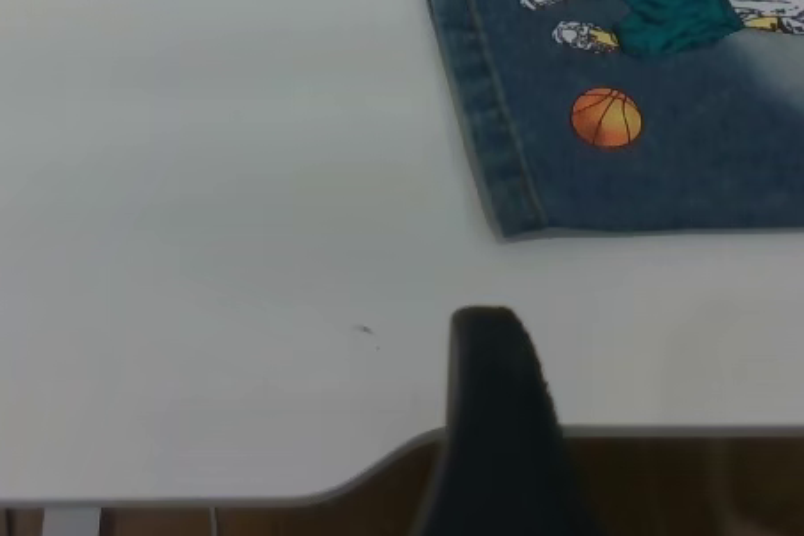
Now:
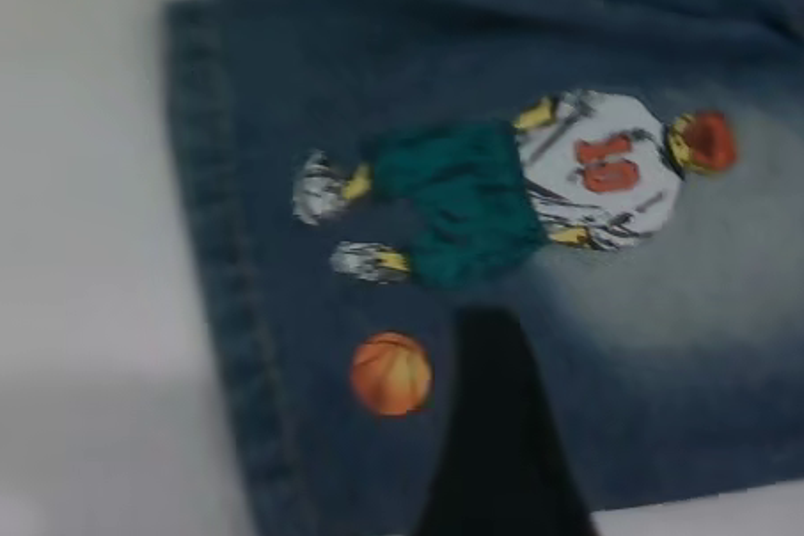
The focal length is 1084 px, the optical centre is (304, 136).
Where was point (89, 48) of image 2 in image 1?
out of view
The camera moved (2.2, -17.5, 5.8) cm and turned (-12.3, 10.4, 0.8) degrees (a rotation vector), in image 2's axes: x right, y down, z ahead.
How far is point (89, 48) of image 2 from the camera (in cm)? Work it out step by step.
Same point in image 1: out of view, so can't triangulate
Depth ~ 36.6 cm
